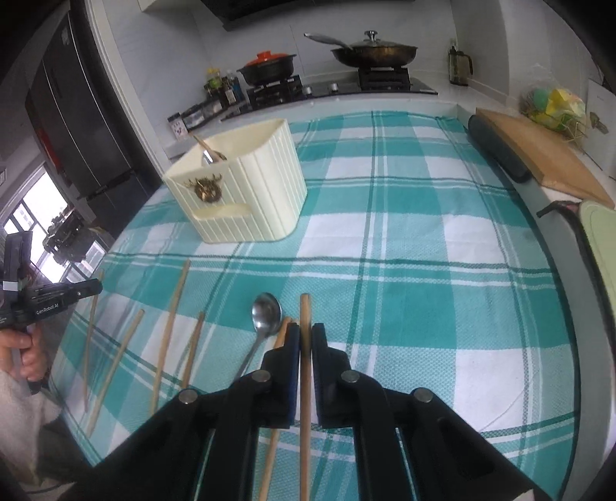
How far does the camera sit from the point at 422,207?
277 mm

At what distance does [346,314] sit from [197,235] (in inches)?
10.88

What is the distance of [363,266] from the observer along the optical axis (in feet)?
0.806

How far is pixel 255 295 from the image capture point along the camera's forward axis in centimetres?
25.7

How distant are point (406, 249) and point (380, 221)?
55mm

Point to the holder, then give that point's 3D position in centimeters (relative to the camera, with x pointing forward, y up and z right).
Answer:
[246, 193], at (24.4, 8.0, -6.2)

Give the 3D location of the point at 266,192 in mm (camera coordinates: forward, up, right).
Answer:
(248, 81, -41)

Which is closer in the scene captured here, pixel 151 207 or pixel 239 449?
pixel 239 449

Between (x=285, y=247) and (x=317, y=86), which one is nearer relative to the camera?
(x=285, y=247)

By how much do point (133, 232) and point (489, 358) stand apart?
660 mm

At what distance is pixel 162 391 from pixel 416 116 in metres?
0.753

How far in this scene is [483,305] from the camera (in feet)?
0.589

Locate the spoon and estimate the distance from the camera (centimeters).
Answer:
(264, 312), 21.9 centimeters

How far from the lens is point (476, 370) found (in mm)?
146

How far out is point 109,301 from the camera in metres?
0.322

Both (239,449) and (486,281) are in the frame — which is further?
(486,281)

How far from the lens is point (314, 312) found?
226 millimetres

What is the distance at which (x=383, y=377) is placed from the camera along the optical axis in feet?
0.559

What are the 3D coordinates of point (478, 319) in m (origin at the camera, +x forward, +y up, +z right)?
(0.173, -0.049, 0.163)
